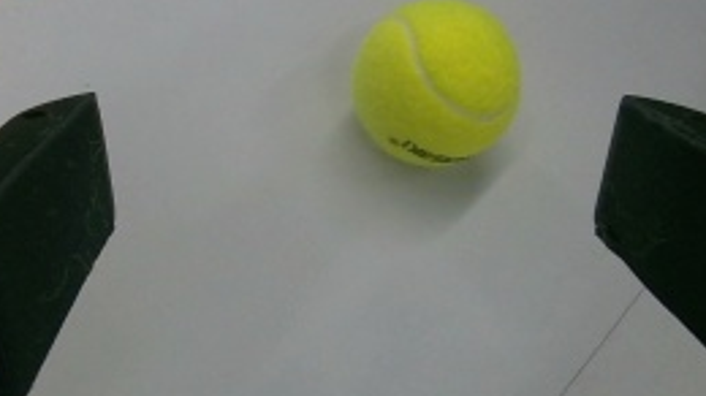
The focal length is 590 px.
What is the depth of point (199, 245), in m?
0.22
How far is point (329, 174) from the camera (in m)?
0.25
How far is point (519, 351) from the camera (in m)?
0.21
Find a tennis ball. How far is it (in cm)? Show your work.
Pixel: (435, 69)
Edge pixels: (354, 82), (519, 82)
Apparent size = 519 − 354 = 165 px
True size ≈ 6.1 cm
Depth = focal length × true size ÷ apparent size = 590 × 6.1 ÷ 165 = 21.8 cm
